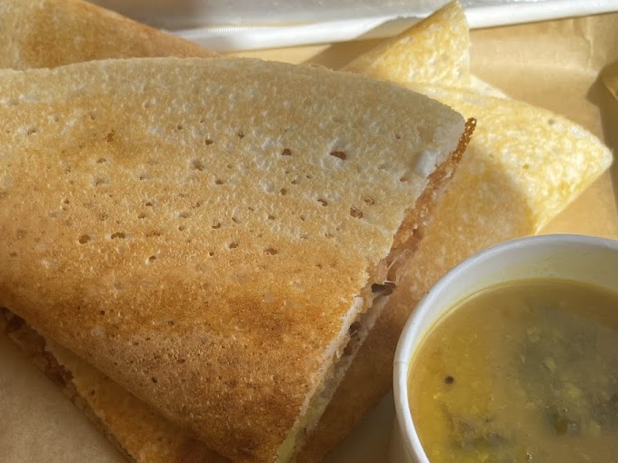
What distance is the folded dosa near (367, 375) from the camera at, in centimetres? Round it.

28cm

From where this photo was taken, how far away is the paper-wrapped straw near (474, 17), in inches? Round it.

14in

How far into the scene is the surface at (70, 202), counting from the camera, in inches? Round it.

11in

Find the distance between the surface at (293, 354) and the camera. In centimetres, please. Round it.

26cm

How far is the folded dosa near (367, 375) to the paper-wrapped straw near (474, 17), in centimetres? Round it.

15cm

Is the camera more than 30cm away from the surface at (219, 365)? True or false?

False

